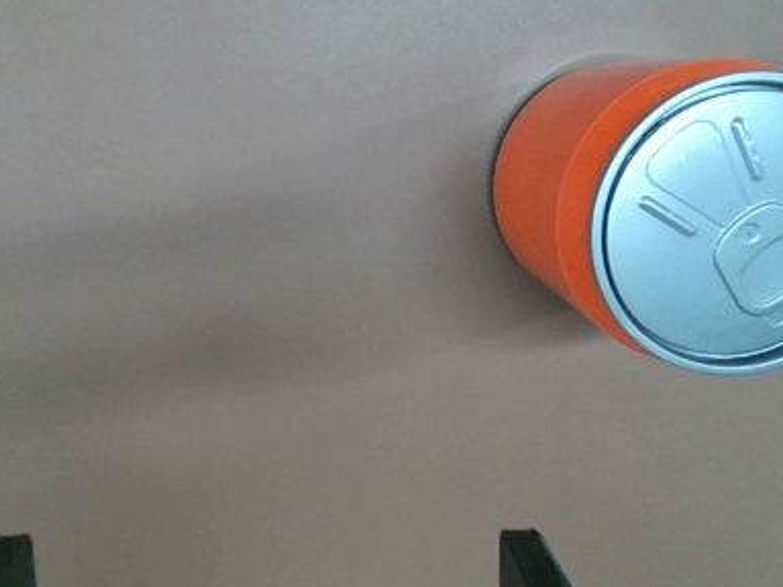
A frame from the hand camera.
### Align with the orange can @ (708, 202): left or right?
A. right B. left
A

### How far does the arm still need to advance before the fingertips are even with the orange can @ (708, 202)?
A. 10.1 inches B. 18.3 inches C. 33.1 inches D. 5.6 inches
A

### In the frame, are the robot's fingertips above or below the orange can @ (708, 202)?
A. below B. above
A

